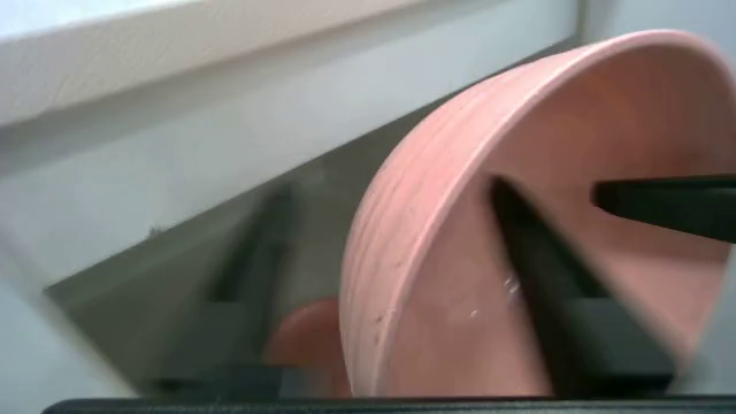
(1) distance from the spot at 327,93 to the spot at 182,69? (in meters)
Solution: 0.065 metres
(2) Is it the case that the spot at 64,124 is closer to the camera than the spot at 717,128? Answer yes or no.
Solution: Yes
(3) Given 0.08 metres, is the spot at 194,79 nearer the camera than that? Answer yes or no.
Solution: No
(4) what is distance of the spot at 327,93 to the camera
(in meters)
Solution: 0.179 metres
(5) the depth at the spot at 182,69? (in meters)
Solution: 0.134 metres
